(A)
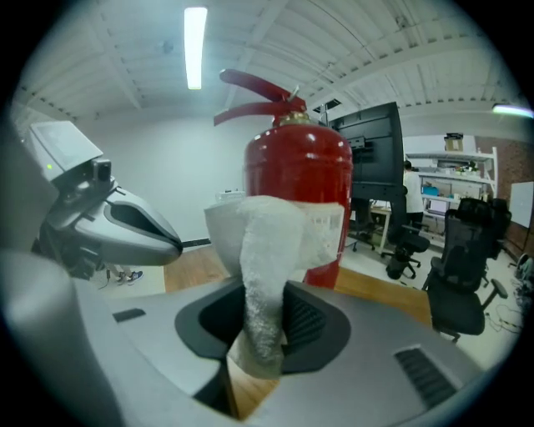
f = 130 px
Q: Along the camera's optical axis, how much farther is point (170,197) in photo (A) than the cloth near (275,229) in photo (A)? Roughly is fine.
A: 6 feet
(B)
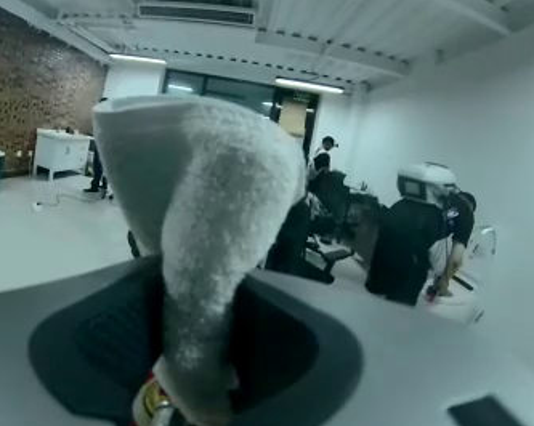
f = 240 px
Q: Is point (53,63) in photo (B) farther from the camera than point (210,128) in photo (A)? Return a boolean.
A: true
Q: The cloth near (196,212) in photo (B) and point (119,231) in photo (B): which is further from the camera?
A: point (119,231) in photo (B)
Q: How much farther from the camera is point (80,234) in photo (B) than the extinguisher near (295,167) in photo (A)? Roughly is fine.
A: 7 feet
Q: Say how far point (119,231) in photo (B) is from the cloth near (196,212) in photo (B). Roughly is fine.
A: 10 feet
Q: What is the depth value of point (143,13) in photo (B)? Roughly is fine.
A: 6 feet
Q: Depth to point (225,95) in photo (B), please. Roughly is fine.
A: 14 feet
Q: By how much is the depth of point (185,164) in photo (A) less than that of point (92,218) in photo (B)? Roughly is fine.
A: 2 feet
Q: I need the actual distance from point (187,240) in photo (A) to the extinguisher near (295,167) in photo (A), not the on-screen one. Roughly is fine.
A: 9 feet
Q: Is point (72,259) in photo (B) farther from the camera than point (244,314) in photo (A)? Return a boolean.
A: true
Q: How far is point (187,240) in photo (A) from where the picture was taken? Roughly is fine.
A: 7 feet
